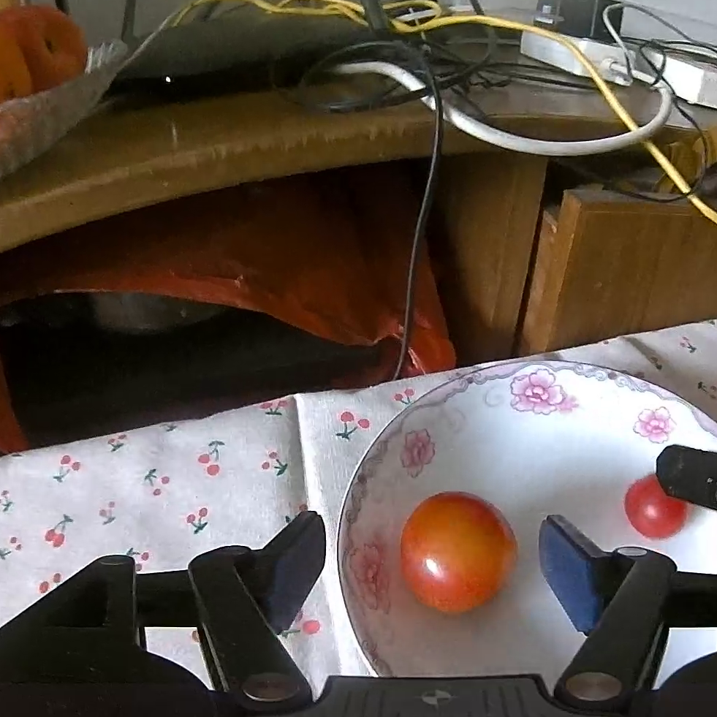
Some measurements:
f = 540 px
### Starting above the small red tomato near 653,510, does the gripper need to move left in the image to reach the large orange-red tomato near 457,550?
yes

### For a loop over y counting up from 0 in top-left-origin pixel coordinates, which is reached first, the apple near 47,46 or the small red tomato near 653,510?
the apple

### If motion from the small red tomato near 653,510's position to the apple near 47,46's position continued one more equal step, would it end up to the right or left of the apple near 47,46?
left

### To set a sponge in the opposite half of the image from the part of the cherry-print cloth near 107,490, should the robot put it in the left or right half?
right

